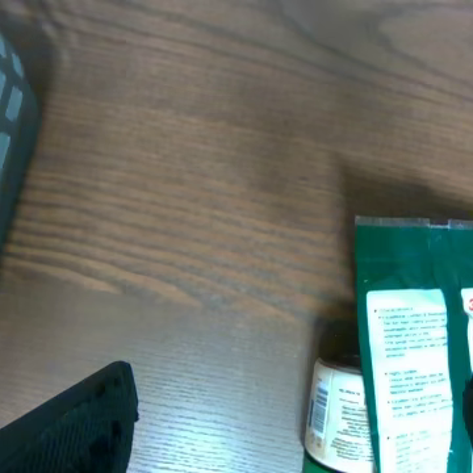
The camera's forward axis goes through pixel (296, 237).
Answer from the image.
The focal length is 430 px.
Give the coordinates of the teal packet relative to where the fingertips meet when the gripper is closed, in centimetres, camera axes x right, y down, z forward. (8.4, -1.4, 15.3)
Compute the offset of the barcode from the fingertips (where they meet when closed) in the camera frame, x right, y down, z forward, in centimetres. (1.7, 6.6, 17.3)
